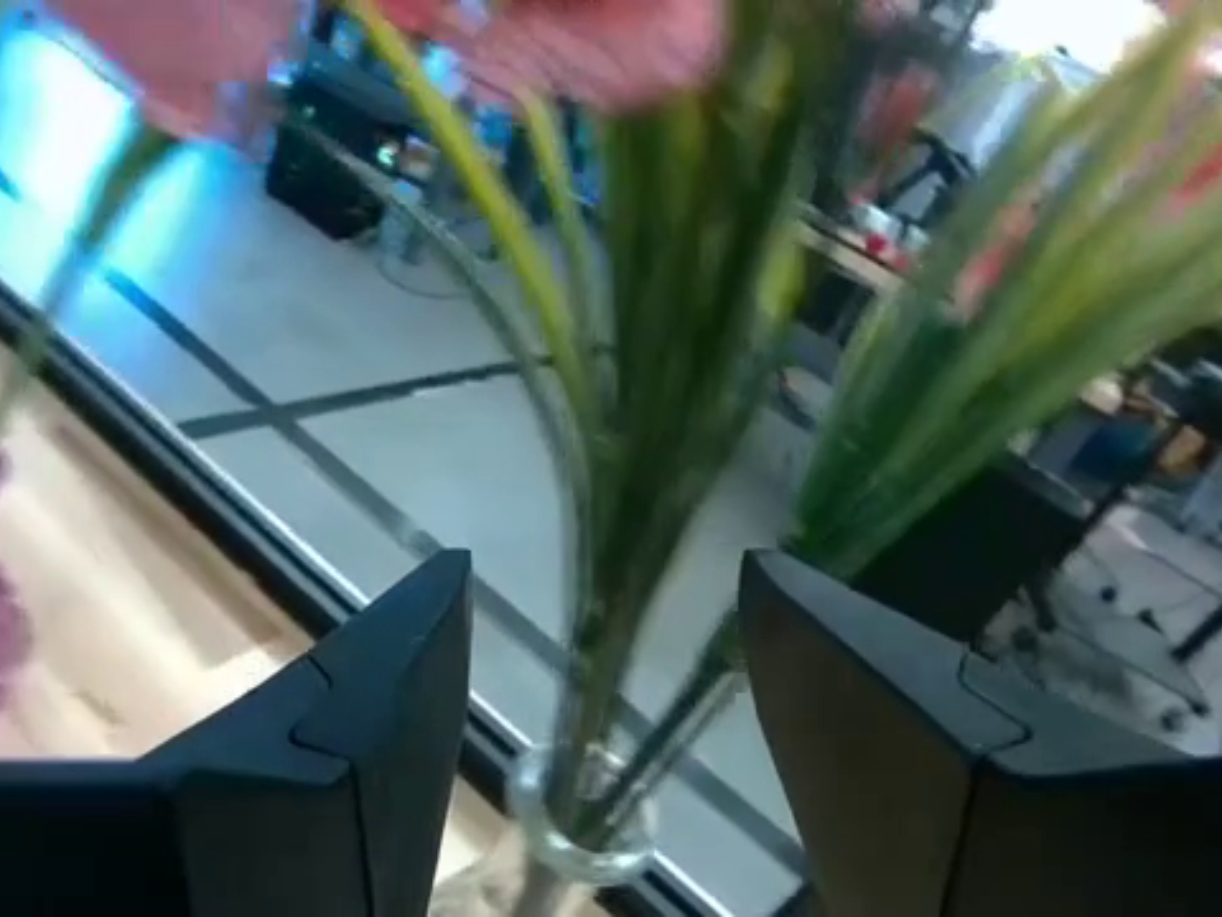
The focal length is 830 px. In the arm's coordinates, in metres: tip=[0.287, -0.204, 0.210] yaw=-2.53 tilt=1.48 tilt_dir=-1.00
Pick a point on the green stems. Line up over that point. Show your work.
Green stems: pixel (614, 485)
Spot straight below the gripper: below the image
Error right in the image ~ 0.000 m
Error up in the image ~ 0.030 m
Image right, in the arm's axes = (cos(yaw), sin(yaw)) = (cos(-2.53), sin(-2.53)) = (-0.819, -0.574)
Image up, in the arm's axes = (-sin(yaw), cos(yaw)) = (0.574, -0.819)
Move = error right * image right + error up * image up = 0.000 * (-0.819, -0.574) + 0.030 * (0.574, -0.819) = (0.017, -0.025) m
Goal = tip + move = (0.287, -0.204) + (0.017, -0.025) = (0.304, -0.229) m
Distance to move = sqrt(0.017**2 + (-0.025)**2) = 0.030 m
Lined up already (within 0.02 m)? 0.030 >= 0.02, so no
